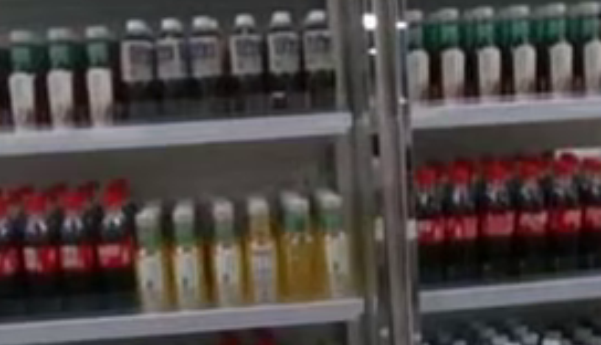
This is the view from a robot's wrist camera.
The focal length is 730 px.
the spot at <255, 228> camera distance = 139.7 cm
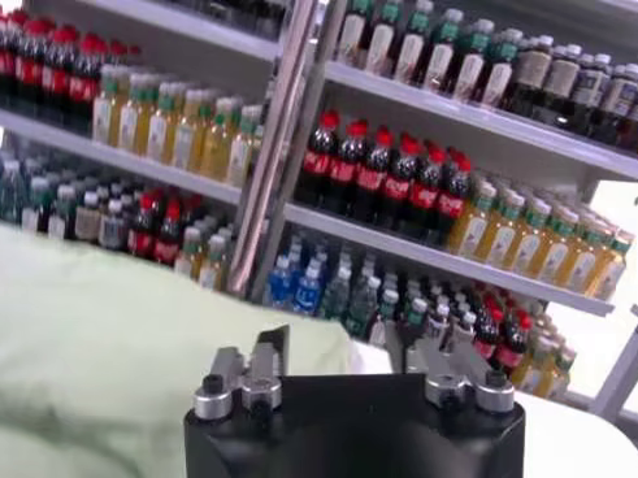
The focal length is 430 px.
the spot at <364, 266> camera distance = 122.6 cm
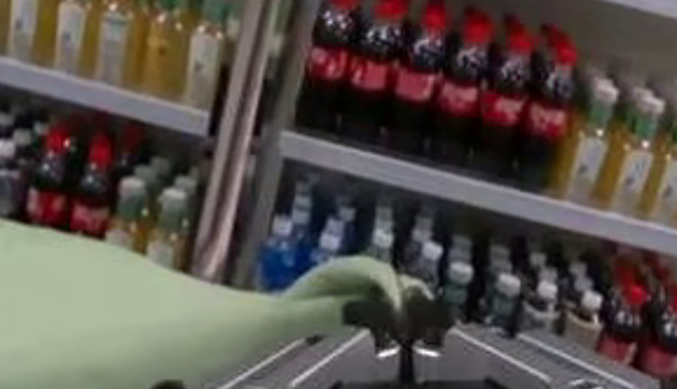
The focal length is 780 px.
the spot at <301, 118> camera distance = 123.9 cm
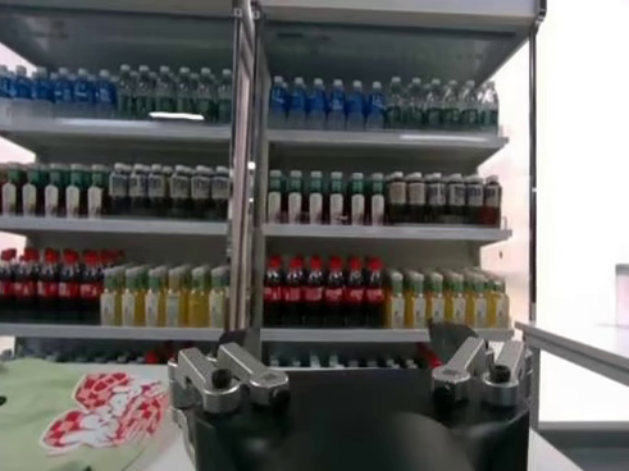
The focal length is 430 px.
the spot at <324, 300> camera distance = 145.5 cm
